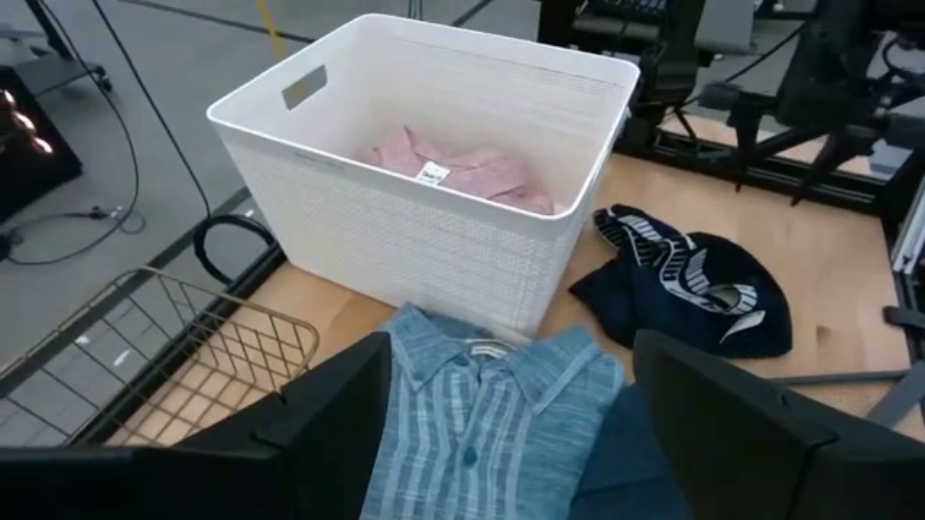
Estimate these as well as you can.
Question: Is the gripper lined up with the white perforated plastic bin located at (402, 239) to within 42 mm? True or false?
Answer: False.

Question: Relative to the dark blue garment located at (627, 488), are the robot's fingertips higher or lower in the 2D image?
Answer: Higher.

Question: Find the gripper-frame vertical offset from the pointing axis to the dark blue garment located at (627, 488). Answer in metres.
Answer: 0.218 m down.

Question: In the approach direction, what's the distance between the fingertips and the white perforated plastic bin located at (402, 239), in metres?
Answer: 0.325 m.

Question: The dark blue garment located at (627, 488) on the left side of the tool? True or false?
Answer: False.

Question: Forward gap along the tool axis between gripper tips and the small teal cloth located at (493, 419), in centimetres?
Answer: 22.5 cm.

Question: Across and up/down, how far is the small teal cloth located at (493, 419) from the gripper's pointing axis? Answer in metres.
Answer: 0.011 m right, 0.197 m down.

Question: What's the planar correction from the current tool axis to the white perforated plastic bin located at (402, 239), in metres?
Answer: 0.071 m left, 0.072 m down.

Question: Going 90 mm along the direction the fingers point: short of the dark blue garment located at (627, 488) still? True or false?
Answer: True.

